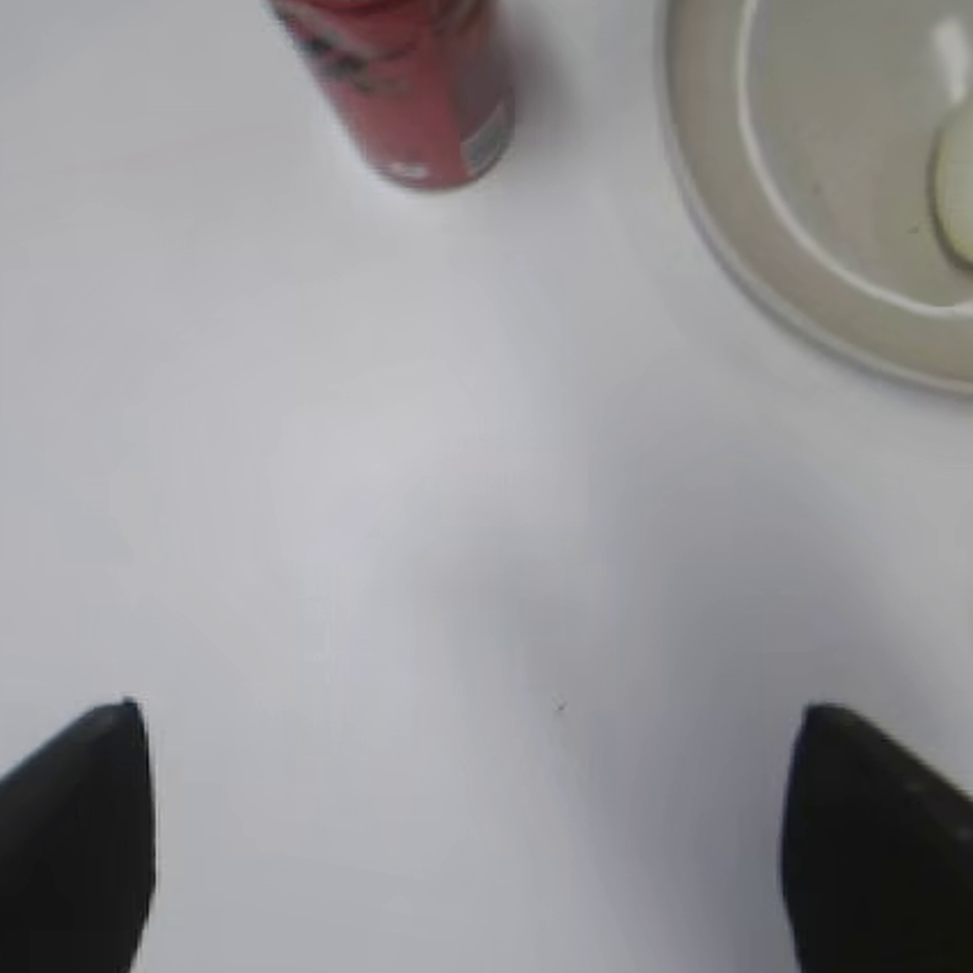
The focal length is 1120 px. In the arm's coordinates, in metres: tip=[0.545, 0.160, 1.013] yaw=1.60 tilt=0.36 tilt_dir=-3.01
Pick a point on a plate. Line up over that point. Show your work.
Plate: pixel (717, 163)
Spot straight below the gripper: (484, 596)
Offset right in the image ≈ 0.069 m
Offset up in the image ≈ 0.134 m
Image right, in the arm's axes = (cos(yaw), sin(yaw)) = (cos(1.60), sin(1.60)) = (-0.029, 1.000)
Image up, in the arm's axes = (-sin(yaw), cos(yaw)) = (-1.000, -0.029)
Move = offset right × image right + offset up × image up = 0.069 × (-0.029, 1.000) + 0.134 × (-1.000, -0.029) = (-0.136, 0.065) m
New position = tip + move = (0.545, 0.160) + (-0.136, 0.065) = (0.409, 0.225) m
Distance to move = √((-0.136)² + 0.065²) = 0.151 m
Lined up before the move (within 0.02 m)? 0.151 ≥ 0.02, so no
